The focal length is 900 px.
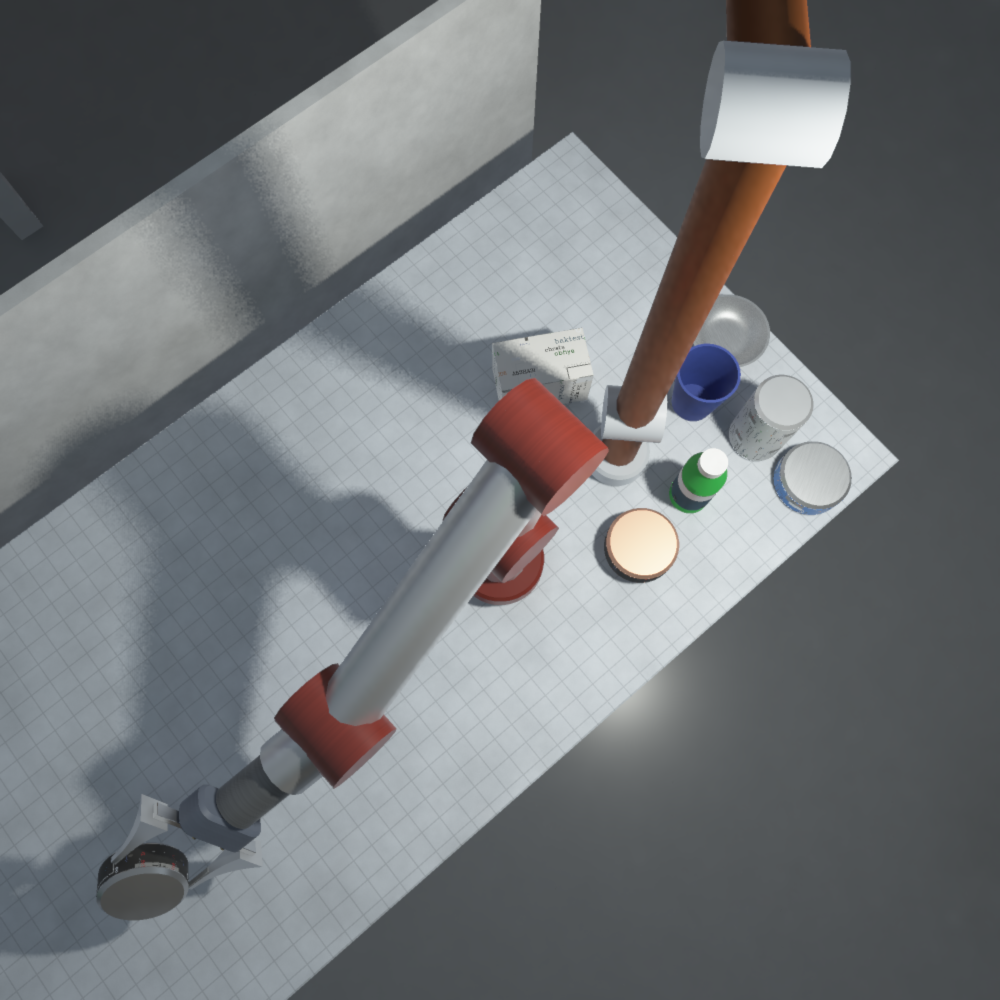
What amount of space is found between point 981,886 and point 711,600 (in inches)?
37.77

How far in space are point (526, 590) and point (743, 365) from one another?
0.392 metres

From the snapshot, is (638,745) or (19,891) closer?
(19,891)

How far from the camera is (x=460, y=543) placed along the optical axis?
0.749 metres

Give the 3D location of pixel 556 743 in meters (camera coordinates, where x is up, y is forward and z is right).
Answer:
(-0.276, 1.018, 0.064)

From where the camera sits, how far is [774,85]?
0.443m

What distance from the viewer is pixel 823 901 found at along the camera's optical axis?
5.127 ft

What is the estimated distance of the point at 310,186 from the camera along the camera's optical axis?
1085 millimetres

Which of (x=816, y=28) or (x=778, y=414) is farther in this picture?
(x=816, y=28)

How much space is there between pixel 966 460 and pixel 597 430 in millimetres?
1062

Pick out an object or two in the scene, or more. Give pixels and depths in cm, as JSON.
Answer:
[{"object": "cup", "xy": [704, 381], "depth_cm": 111.4}]

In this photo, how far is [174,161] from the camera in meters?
1.946

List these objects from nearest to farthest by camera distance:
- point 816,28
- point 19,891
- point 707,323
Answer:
1. point 19,891
2. point 707,323
3. point 816,28

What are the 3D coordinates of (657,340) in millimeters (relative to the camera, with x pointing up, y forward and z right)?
(129, 729, 128)

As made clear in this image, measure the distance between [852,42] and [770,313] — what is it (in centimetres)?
71.4

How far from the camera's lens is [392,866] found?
38.72 inches

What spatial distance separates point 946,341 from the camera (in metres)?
1.839

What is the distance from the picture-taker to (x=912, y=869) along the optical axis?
1.577 m
